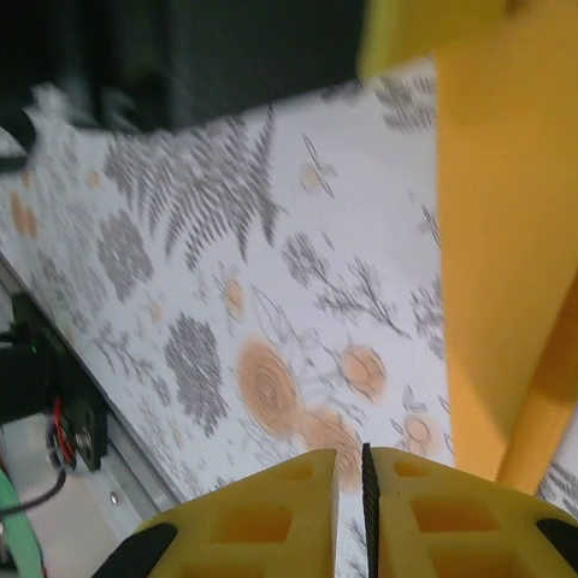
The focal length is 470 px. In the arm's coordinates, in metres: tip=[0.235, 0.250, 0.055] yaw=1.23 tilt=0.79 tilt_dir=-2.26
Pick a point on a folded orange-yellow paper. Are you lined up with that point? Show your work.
Folded orange-yellow paper: at (525, 241)
Going straight down, the gripper lands at: (467, 396)
Offset right in the image ≈ 0.014 m
Offset up in the image ≈ 0.042 m
Image right, in the arm's axes = (cos(yaw), sin(yaw)) = (cos(1.23), sin(1.23)) = (0.334, 0.942)
Image up, in the arm's axes = (-sin(yaw), cos(yaw)) = (-0.942, 0.334)
Move = offset right · image right + offset up · image up = 0.014 · (0.334, 0.942) + 0.042 · (-0.942, 0.334) = (-0.035, 0.027) m
New position = tip + move = (0.235, 0.250) + (-0.035, 0.027) = (0.200, 0.277) m
Length of the move = √((-0.035)² + 0.027²) = 0.044 m
Lined up (within 0.02 m)? 0.044 ≥ 0.02, so no
